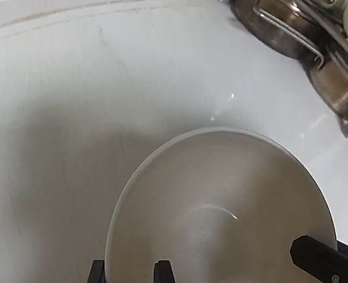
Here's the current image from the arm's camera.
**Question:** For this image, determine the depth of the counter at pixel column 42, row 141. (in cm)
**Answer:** Roughly 25.1 cm from the viewpoint.

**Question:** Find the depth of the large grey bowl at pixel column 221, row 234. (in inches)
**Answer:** 6.6 in or so.

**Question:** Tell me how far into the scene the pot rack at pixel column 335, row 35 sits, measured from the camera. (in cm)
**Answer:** Looks like 40.6 cm.

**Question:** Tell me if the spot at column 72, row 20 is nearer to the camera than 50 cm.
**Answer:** Yes.

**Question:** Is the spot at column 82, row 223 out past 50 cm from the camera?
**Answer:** No.

